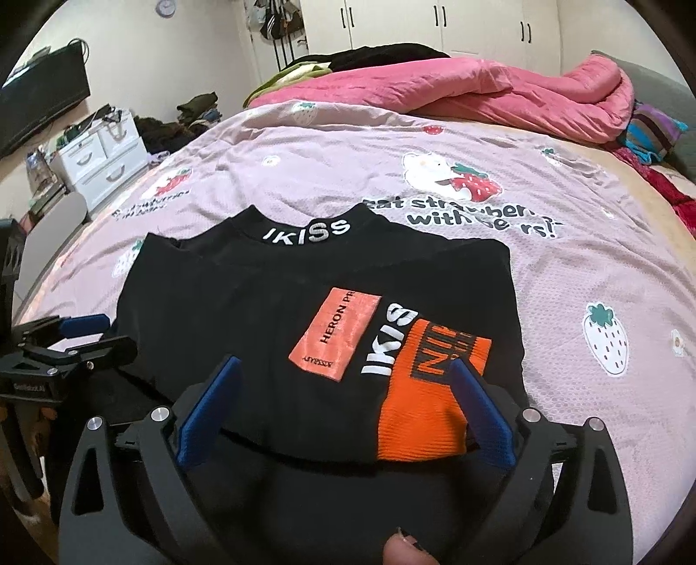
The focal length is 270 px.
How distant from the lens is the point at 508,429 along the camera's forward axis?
0.063 m

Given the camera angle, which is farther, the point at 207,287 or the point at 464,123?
the point at 464,123

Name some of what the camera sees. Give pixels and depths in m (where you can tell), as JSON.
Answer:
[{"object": "pink quilt", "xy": [457, 91], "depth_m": 0.570}, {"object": "dark screen", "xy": [39, 108]}]

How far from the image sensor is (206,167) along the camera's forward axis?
468mm

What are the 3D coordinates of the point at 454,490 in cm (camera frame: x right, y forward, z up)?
(5.9, 10.5, -11.2)

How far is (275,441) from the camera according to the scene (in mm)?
128

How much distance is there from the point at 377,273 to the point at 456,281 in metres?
0.064

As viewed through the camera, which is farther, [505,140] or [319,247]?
[505,140]

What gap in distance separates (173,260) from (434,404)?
0.276 m

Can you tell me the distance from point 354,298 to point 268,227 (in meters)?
0.145

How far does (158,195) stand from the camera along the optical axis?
0.440m

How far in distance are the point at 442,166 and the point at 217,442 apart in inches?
16.98

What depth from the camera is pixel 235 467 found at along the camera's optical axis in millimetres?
124

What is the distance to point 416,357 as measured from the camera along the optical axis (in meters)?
0.151

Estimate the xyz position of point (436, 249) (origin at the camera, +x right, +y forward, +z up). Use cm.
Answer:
(8.1, 22.8, 3.2)

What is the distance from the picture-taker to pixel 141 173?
1.164 meters

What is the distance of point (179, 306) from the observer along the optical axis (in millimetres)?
204

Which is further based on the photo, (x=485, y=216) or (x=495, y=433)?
(x=485, y=216)
